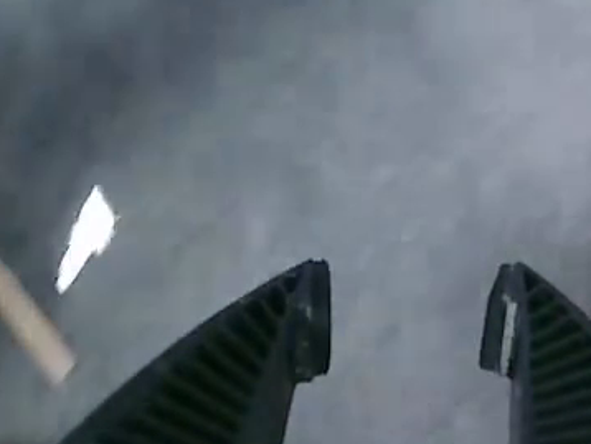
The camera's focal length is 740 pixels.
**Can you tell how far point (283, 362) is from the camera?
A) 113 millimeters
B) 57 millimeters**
A

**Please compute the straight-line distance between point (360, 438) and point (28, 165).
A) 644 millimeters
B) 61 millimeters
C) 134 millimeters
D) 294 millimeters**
C

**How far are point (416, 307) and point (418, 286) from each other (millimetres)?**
7 millimeters

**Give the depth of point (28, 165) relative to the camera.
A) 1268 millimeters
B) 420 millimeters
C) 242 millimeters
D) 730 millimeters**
C

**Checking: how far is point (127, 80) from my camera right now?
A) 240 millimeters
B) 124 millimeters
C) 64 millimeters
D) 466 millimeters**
A

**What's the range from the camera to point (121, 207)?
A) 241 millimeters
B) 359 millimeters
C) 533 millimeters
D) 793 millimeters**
A

